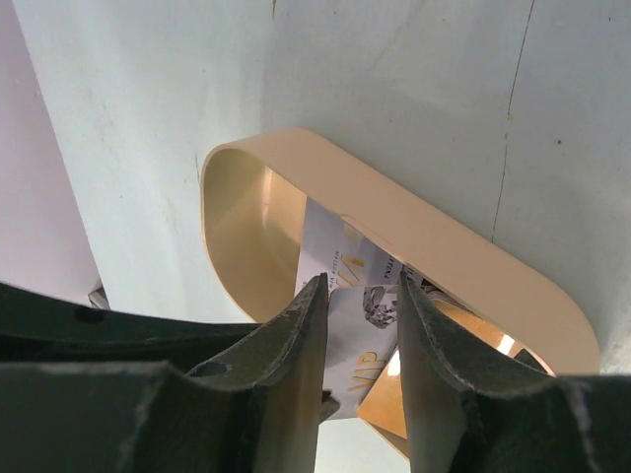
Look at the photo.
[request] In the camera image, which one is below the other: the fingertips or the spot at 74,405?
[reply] The spot at 74,405 appears below the fingertips in the camera image.
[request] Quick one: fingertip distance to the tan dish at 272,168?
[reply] Around 2.3 inches to the tan dish at 272,168.
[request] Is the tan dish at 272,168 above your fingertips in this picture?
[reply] Yes.
